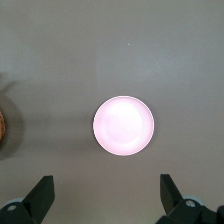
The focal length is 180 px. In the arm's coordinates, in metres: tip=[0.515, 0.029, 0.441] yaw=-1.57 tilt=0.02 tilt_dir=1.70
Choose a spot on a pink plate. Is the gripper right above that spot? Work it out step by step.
Pink plate: pixel (123, 125)
Going straight down, the gripper lands at: (117, 115)
Gap right in the image: about 0.021 m
Gap up in the image: about -0.035 m
Image right, in the arm's axes = (cos(yaw), sin(yaw)) = (cos(-1.57), sin(-1.57)) = (0.001, -1.000)
Image up, in the arm's axes = (-sin(yaw), cos(yaw)) = (1.000, 0.001)
Move = gap right * image right + gap up * image up = 0.021 * (0.001, -1.000) + (-0.035) * (1.000, 0.001) = (-0.035, -0.021) m
Goal = tip + move = (0.515, 0.029) + (-0.035, -0.021) = (0.480, 0.008) m
Distance to move = sqrt((-0.035)^2 + (-0.021)^2) = 0.041 m
Lined up (within 0.02 m)? 0.041 >= 0.02, so no
